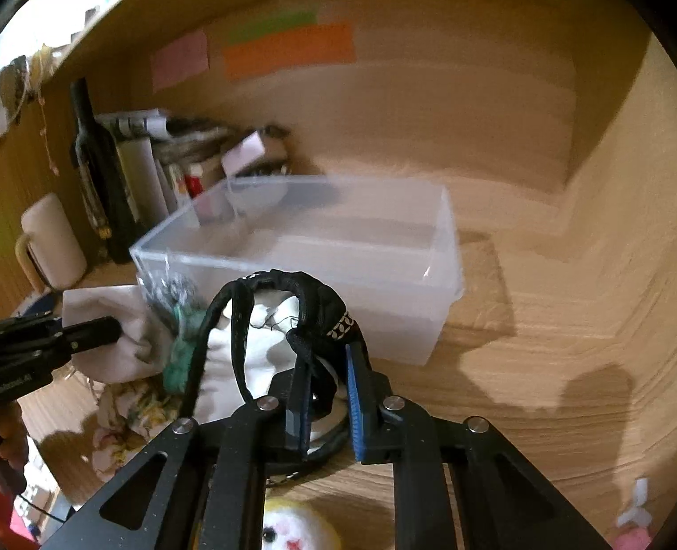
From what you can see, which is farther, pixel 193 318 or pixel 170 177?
pixel 170 177

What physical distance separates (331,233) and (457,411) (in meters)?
0.24

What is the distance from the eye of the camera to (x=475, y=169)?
35.6cm

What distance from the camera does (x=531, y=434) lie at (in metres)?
0.13

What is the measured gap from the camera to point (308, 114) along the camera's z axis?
1.202 ft

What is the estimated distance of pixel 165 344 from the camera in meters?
0.15

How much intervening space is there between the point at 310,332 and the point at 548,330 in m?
0.22

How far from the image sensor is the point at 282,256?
303 millimetres

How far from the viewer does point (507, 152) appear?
32.1cm

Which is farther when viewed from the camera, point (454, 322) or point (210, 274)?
point (454, 322)

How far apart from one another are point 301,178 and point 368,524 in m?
0.32

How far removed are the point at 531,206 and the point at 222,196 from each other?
45.8cm

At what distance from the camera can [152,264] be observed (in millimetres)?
194

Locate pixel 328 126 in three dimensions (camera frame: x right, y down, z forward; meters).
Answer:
(-0.013, -0.226, 0.372)

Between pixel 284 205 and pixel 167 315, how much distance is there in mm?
204

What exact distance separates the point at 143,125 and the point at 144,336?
33.1 centimetres

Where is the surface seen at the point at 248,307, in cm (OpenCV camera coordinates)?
(-4.0, 1.4, 11.7)

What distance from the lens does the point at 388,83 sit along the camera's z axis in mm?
310

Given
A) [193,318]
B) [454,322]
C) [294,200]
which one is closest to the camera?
[193,318]

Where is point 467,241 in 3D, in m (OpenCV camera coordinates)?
(0.153, -0.041, 0.301)

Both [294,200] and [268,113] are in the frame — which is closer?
[294,200]

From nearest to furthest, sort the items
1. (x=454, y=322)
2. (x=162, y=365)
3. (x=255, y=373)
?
(x=255, y=373), (x=162, y=365), (x=454, y=322)

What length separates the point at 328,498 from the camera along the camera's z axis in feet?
0.39
